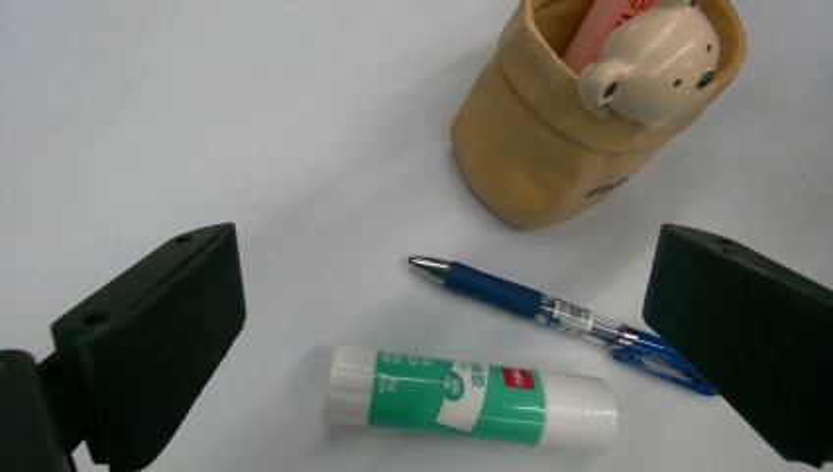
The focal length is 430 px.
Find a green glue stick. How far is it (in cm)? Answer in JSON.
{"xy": [391, 388], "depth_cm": 13.4}
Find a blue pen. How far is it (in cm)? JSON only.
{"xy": [641, 349], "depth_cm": 16.7}
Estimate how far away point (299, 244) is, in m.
0.172
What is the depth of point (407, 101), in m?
0.205
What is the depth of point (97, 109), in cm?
18.0
